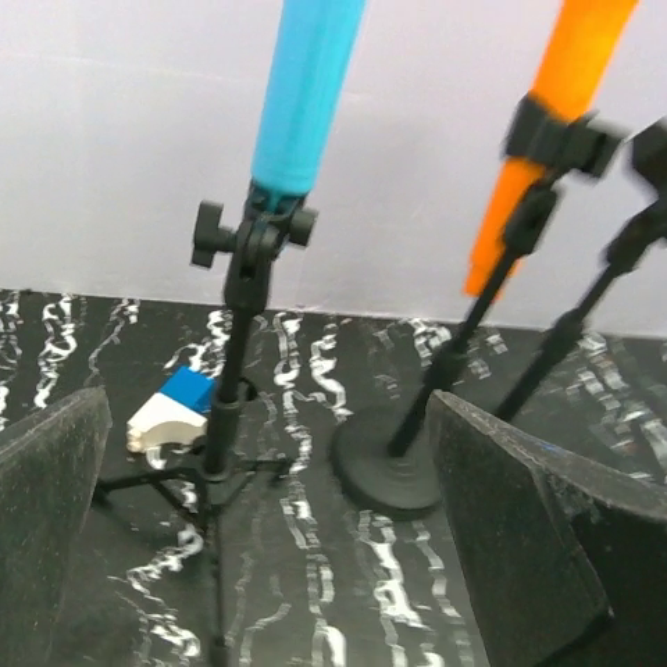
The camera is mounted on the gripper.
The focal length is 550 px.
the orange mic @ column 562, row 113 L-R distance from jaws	16.2 cm right
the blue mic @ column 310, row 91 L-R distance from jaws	1.7 cm right
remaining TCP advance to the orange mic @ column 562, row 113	20.7 cm
